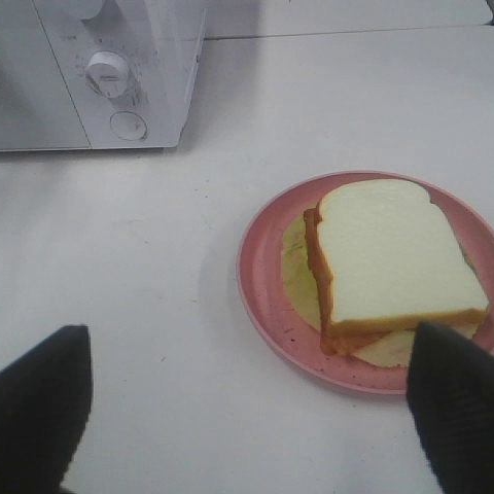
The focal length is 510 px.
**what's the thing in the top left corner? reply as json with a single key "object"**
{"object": "grey appliance with round knobs"}

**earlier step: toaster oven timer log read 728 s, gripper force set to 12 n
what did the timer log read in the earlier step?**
the timer log read 728 s.

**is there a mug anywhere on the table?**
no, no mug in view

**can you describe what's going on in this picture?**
a sandwich made with white bread sits on a round pink plate on a pale tabletop. there's a grey appliance with round knobs in the upper left, and two dark gripper fingers poke in from the lower left and right.

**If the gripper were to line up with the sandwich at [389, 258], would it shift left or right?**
Right.

